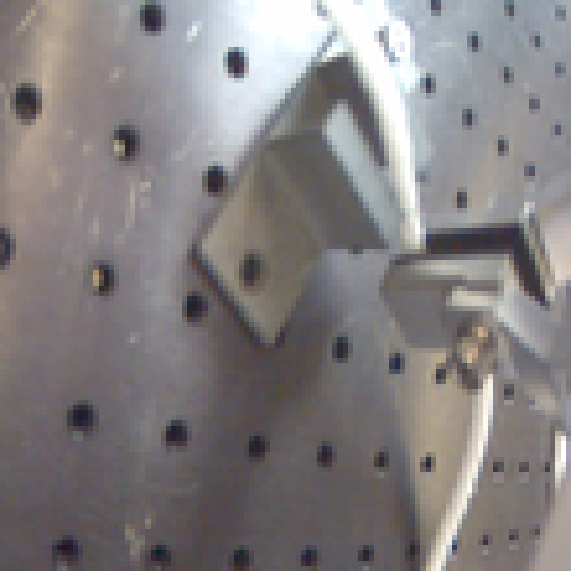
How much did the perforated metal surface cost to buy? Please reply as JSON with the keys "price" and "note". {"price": null, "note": "The photo can't show what the surface cost."}
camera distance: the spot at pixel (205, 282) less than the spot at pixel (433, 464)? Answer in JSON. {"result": true}
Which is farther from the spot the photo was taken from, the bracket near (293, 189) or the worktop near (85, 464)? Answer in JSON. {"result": "bracket"}
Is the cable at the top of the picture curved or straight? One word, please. Curved
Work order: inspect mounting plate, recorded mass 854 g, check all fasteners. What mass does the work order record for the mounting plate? 854 g
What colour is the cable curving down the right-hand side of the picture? The cable is white.
